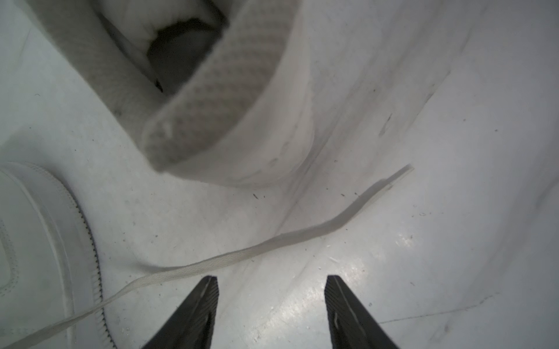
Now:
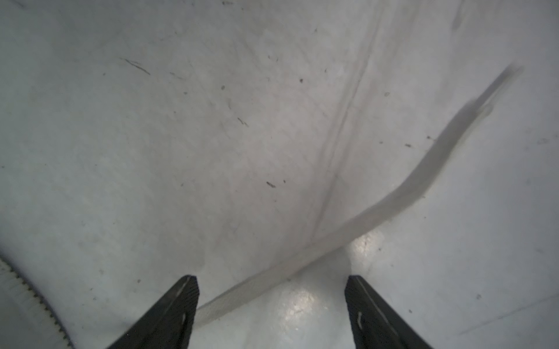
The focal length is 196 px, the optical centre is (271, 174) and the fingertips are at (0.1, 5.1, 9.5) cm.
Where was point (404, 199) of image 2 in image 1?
[332, 227]
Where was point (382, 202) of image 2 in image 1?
[320, 226]
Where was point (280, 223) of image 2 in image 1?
[256, 222]
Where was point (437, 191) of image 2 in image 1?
[354, 227]
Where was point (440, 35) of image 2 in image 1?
[372, 136]
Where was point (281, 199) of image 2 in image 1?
[260, 207]
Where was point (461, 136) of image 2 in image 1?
[374, 198]
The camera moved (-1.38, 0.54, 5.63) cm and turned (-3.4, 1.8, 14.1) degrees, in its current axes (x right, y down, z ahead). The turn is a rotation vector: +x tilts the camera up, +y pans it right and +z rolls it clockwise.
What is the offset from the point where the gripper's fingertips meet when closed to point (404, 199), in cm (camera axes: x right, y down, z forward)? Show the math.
In image 1: (332, 227)
Lens distortion: small
Corrected for the turn = (332, 227) rotated by (3.4, -1.8, -14.1) degrees = (334, 199)
Parallax in x = 334 - 404 = -70 px
Pixels from centre = 334 - 271 = 63 px
Depth = (focal length · move right - pixels from centre · move ahead) / parallax = (196 · (-1.38) - 63 · 5.63) / (-70) = (-270.48 - 354.69) / (-70) = -625.17 / (-70) = 8.9 cm
Right of the camera = (x - centre x) · depth / focal length = (404 - 271) · 8.9 / 196 = 6.0 cm
Down from the camera = (y - centre y) · depth / focal length = (199 - 174) · 8.9 / 196 = 1.1 cm
From the fingertips = (right, down, depth) - fingertips = (6.0, 1.1, 8.9) - (0.1, 5.1, 9.5) = (5.9, -4.0, -0.6) cm
Between the fingers? no
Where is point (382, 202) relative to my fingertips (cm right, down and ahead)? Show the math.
In image 1: (320, 226)
Lens distortion: small
Corrected for the turn = (320, 226) rotated by (3.4, -1.8, -14.1) degrees = (323, 201)
Parallax in x = 323 - 382 = -59 px
Pixels from centre = 323 - 271 = 52 px
Depth = (focal length · move right - pixels from centre · move ahead) / parallax = (196 · (-1.38) - 52 · 5.63) / (-59) = (-270.48 - 292.76) / (-59) = -563.24 / (-59) = 9.5 cm
Right of the camera = (x - centre x) · depth / focal length = (382 - 271) · 9.5 / 196 = 5.4 cm
Down from the camera = (y - centre y) · depth / focal length = (202 - 174) · 9.5 / 196 = 1.4 cm
From the fingertips = (right, down, depth) - fingertips = (5.4, 1.4, 9.5) - (0.1, 5.1, 9.5) = (5.3, -3.7, 0.0) cm
Between the fingers? no
